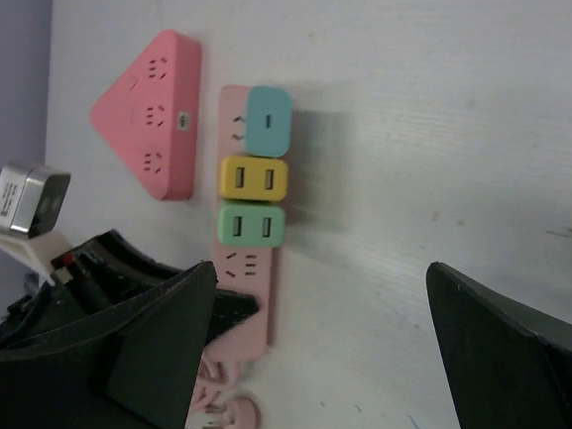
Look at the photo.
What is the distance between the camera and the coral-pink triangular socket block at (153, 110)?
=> Roughly 13.7 inches.
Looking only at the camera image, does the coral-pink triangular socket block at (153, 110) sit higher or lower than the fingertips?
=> In the camera image, the coral-pink triangular socket block at (153, 110) appears higher than the fingertips.
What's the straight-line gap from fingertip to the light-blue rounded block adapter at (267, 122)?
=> Around 4.9 inches, I'd say.
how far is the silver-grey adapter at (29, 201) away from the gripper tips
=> 7.4 inches from the fingertips.
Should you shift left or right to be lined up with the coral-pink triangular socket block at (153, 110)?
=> Easy: left.
